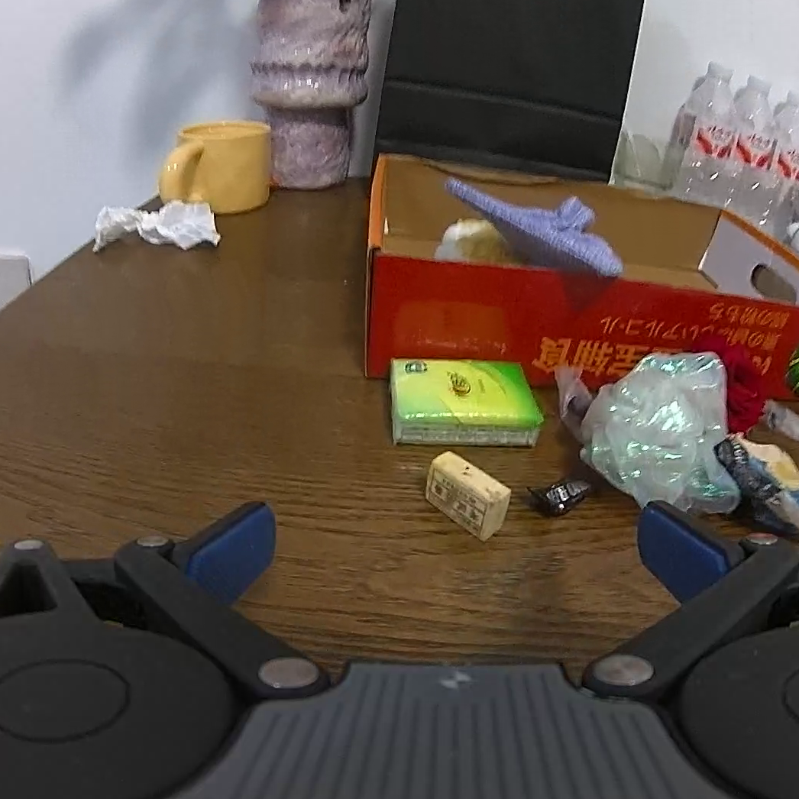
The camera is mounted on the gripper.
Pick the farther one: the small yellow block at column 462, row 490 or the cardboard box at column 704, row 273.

cardboard box

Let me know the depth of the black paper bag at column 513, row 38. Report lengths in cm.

51.1

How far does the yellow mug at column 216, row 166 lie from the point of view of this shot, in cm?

46.7

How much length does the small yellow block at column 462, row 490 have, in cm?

3.4

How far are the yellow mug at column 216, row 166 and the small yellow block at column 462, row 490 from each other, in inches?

16.2

